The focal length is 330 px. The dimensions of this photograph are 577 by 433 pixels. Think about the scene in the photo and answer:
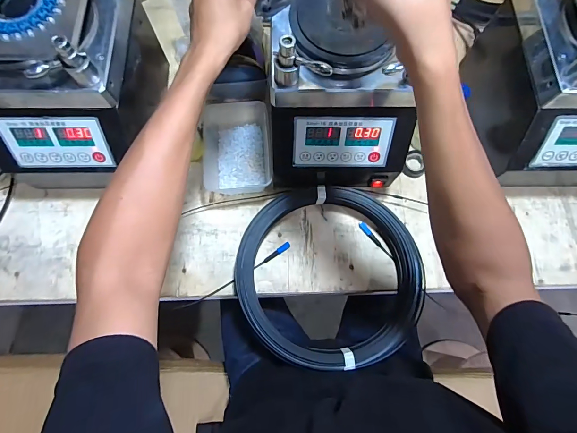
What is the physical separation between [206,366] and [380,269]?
440mm

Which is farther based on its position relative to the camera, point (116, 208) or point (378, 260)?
point (378, 260)

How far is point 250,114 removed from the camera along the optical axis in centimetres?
67.1

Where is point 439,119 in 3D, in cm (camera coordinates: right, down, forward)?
(11.9, -7.6, 25.5)

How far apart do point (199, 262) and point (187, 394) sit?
281mm

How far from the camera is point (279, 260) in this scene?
0.61 metres

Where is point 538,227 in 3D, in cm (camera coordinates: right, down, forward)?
(48.3, 2.1, 63.5)

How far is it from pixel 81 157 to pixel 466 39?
83.5 cm

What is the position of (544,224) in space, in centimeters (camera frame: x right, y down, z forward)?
(49.5, 1.4, 63.7)

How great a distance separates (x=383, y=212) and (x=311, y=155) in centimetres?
17.1

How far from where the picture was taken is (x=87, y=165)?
52.8cm

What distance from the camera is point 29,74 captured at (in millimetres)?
396

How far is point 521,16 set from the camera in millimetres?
508

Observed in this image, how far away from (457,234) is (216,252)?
1.382 ft

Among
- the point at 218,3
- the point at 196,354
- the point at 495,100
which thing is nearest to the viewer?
the point at 218,3

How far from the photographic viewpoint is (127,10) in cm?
49.2

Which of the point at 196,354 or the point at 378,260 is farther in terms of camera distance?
the point at 196,354

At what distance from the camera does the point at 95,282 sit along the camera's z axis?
0.28 m

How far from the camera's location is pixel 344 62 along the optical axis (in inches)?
16.56

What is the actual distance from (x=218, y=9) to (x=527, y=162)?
53.0 cm

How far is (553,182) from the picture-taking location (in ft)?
2.19

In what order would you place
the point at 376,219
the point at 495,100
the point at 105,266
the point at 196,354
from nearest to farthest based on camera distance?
the point at 105,266 → the point at 376,219 → the point at 495,100 → the point at 196,354

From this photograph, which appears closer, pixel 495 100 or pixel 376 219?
pixel 376 219
